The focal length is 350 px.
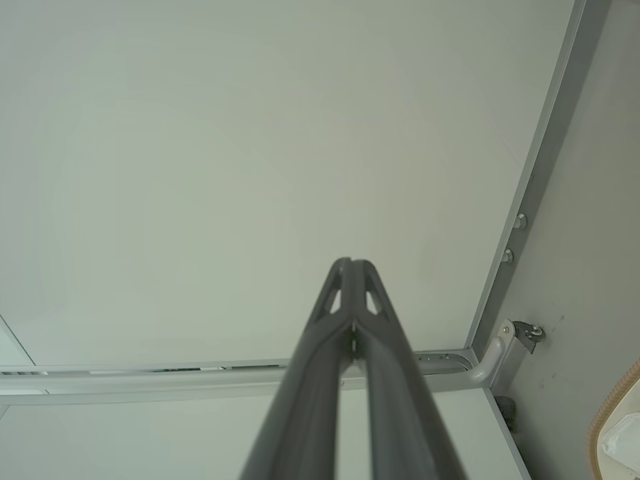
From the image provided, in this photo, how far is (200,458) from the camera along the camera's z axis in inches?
27.92

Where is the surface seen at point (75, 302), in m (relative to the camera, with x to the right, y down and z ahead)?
(-0.557, 0.143, 0.814)

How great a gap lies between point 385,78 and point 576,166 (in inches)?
15.58

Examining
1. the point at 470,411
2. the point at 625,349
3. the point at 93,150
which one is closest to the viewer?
the point at 625,349

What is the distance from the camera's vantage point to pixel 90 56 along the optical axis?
1.809 feet

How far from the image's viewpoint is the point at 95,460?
70.7cm

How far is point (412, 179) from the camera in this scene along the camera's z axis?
2.211ft

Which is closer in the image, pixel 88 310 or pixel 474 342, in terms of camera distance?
pixel 88 310

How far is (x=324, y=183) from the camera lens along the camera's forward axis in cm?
67.8

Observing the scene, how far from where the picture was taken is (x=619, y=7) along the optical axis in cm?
50.2

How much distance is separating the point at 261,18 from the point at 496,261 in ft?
2.242

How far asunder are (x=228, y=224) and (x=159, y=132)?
0.208 m

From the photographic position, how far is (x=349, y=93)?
590 millimetres

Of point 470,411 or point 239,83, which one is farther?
point 470,411

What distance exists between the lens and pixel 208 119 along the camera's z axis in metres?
0.610

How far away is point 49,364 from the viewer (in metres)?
0.928

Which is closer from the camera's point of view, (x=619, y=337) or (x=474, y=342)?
(x=619, y=337)

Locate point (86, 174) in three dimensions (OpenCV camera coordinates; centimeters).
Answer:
(-42.4, -11.9, 65.0)

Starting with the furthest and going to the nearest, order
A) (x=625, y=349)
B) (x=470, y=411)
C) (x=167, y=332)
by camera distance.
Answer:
1. (x=167, y=332)
2. (x=470, y=411)
3. (x=625, y=349)

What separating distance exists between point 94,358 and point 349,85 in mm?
918

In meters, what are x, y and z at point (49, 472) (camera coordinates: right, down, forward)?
(-0.532, 0.458, 0.686)

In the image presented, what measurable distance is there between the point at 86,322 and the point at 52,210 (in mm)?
306

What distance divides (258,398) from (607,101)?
2.984 ft
